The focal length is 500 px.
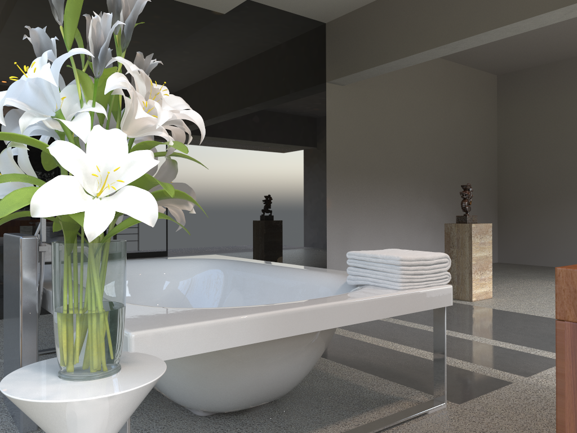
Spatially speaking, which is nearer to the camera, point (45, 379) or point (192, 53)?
point (45, 379)

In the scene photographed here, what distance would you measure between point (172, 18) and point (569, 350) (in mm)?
4608

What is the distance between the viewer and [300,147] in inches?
219

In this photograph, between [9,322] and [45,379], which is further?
[9,322]

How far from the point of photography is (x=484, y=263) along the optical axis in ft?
15.0

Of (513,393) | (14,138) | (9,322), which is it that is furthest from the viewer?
(513,393)

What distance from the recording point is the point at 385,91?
6.41 m

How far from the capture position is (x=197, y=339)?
1.33 meters

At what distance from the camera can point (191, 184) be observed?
15.6ft

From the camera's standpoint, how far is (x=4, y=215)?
0.76 metres

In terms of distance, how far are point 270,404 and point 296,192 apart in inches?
141

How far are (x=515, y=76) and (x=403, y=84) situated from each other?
7.70 ft

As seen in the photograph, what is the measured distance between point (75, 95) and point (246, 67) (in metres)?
4.36

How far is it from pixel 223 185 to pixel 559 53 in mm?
5178

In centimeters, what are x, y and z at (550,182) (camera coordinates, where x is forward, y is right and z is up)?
(735, 385, 43)

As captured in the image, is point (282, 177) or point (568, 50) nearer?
point (282, 177)

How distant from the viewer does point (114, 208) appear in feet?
2.72

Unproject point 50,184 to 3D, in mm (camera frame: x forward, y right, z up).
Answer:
(787, -374, 43)

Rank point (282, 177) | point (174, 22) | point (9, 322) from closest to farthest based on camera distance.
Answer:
point (9, 322) → point (174, 22) → point (282, 177)

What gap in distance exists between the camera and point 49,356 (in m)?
2.79

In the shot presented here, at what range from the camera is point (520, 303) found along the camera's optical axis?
14.4ft

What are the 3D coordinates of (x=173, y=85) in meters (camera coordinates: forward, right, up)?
(4.64, -1.07, 1.17)

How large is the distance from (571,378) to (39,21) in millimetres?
4357
